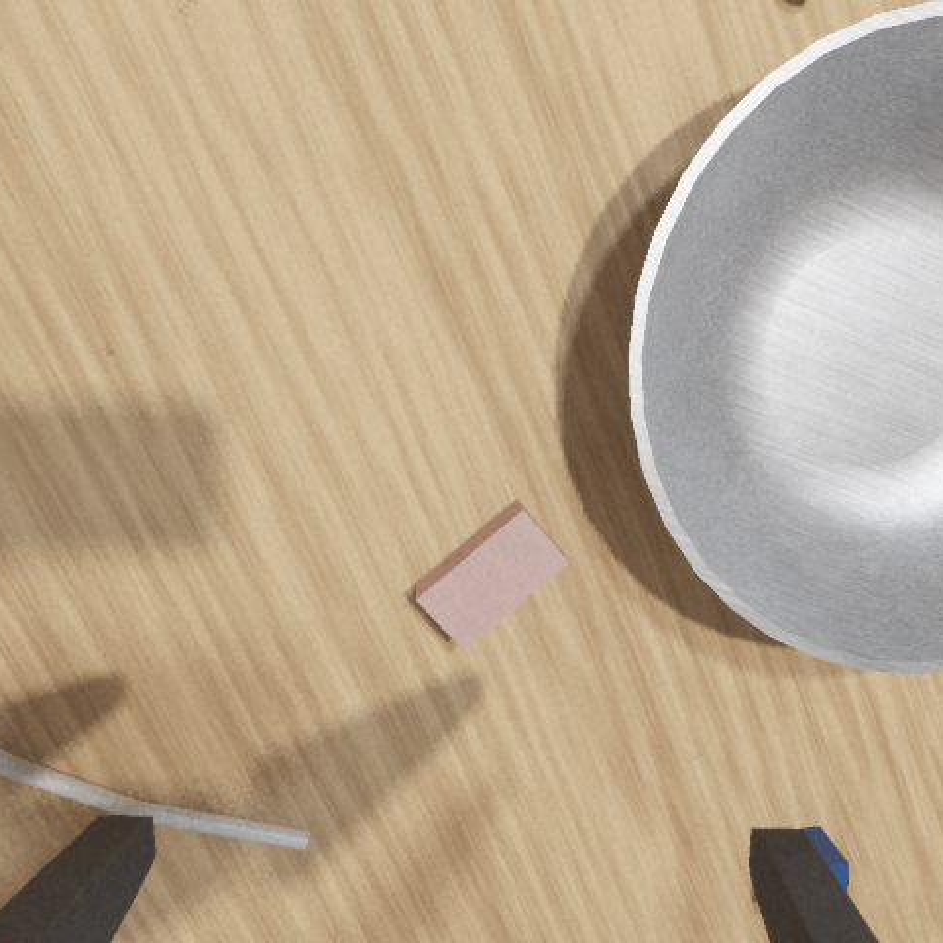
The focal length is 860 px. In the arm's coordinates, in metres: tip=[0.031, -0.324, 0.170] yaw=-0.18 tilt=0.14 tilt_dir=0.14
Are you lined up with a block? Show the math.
Block: at (490, 574)
Spot straight below the gripper: (436, 600)
Gap right in the picture: about 0.014 m
Gap up in the picture: about 0.007 m
Picture right, in the arm's axes = (cos(yaw), sin(yaw)) = (cos(-0.18), sin(-0.18)) = (0.984, -0.179)
Picture up, in the arm's axes = (-sin(yaw), cos(yaw)) = (0.179, 0.984)
Move = gap right * picture right + gap up * picture up = 0.014 * (0.984, -0.179) + 0.007 * (0.179, 0.984) = (0.015, 0.004) m
Target = tip + move = (0.031, -0.324) + (0.015, 0.004) = (0.046, -0.320) m
Distance to move = sqrt(0.015^2 + 0.004^2) = 0.016 m
Lined up (within 0.02 m)? 0.016 < 0.02, so yes
